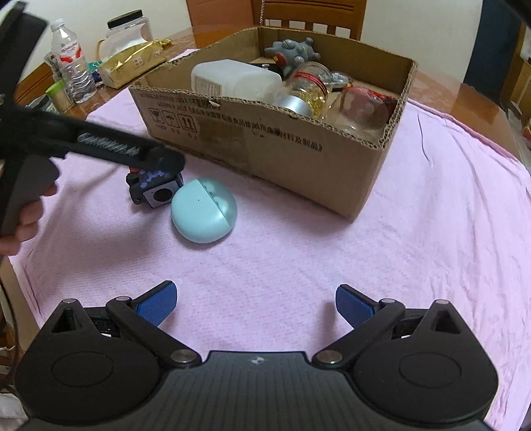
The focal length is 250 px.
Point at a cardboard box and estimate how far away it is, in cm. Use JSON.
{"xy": [298, 146], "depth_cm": 15.3}
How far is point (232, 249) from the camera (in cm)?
18.4
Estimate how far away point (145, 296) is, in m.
0.10
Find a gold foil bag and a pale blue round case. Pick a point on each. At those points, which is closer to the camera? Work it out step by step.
Gold foil bag: pixel (132, 61), depth ≈ 36.5 cm
Pale blue round case: pixel (202, 215), depth ≈ 17.7 cm
Compare the depths: 17.7 < 36.5
Closer: pale blue round case
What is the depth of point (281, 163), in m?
0.18
